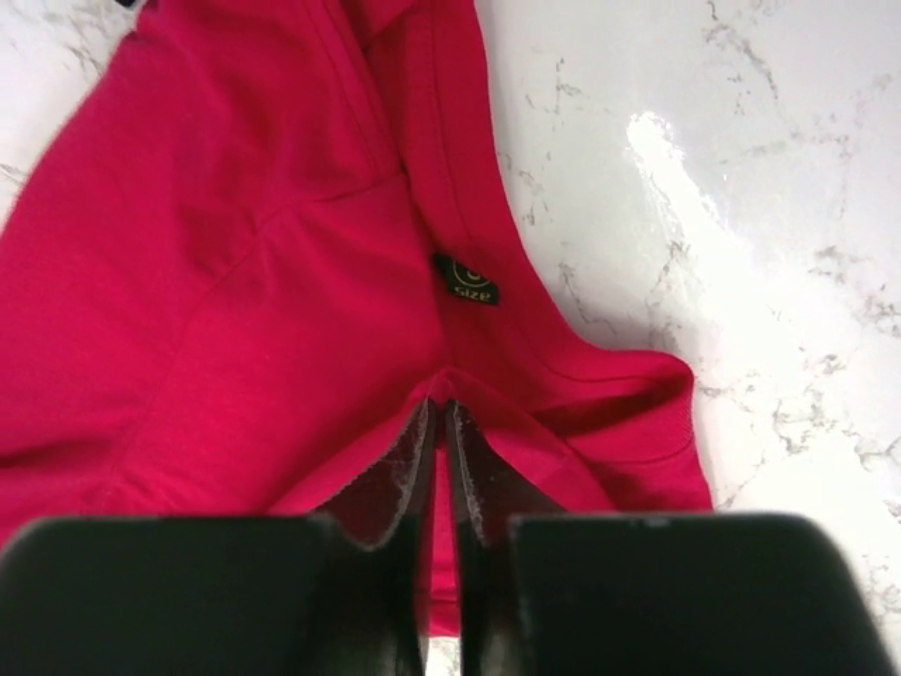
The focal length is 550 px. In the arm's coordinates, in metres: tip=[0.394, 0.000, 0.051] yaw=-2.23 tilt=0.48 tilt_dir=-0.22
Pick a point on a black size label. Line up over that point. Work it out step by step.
Black size label: pixel (465, 282)
Going straight down, the gripper lands at: (451, 389)
Error right in the picture ≈ 0.001 m
Error up in the picture ≈ 0.027 m
Picture right, in the arm's axes = (cos(yaw), sin(yaw)) = (cos(-2.23), sin(-2.23)) = (-0.612, -0.790)
Picture up, in the arm's axes = (-sin(yaw), cos(yaw)) = (0.790, -0.612)
Move = error right × picture right + error up × picture up = 0.001 × (-0.612, -0.790) + 0.027 × (0.790, -0.612) = (0.021, -0.017) m
Goal = tip + move = (0.394, 0.000) + (0.021, -0.017) = (0.415, -0.017) m
Length of the move = √(0.021² + (-0.017)²) = 0.027 m
Lined up already (within 0.02 m)? 0.027 ≥ 0.02, so no
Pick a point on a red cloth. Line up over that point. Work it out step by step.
Red cloth: pixel (230, 316)
Going straight down, the gripper lands at: (451, 389)
Error right in the picture ≈ -0.079 m
Error up in the picture ≈ 0.011 m
Picture right, in the arm's axes = (cos(yaw), sin(yaw)) = (cos(-2.23), sin(-2.23)) = (-0.612, -0.790)
Picture up, in the arm's axes = (-sin(yaw), cos(yaw)) = (0.790, -0.612)
Move = error right × picture right + error up × picture up = -0.079 × (-0.612, -0.790) + 0.011 × (0.790, -0.612) = (0.057, 0.056) m
Goal = tip + move = (0.394, 0.000) + (0.057, 0.056) = (0.451, 0.056) m
Length of the move = √(0.057² + 0.056²) = 0.080 m
Lined up already (within 0.02 m)? 0.080 ≥ 0.02, so no
